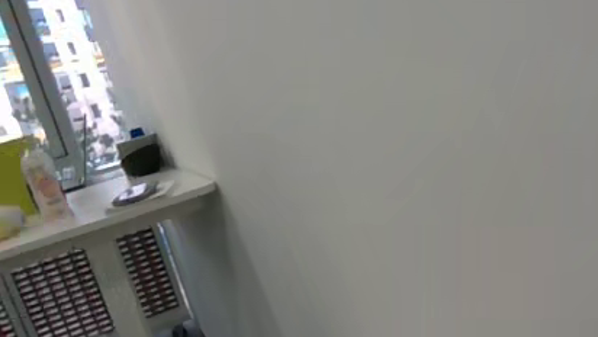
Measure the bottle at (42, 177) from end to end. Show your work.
Actual size ≈ 17.6 cm
Edge pixels: (30, 150), (59, 216)
Apparent size = sqrt((59 - 30)^2 + (216 - 150)^2) = 72 px
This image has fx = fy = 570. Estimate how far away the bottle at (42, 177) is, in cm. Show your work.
Distance = focal length * actual size / apparent size = 570 * 17.6 / 72 = 139.3 cm
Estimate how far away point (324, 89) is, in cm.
67.1
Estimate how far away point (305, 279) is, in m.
0.972
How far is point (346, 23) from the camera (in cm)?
57.6
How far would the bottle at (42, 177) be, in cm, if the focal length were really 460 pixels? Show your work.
Distance = focal length * actual size / apparent size = 460 * 17.6 / 72 = 112.4 cm
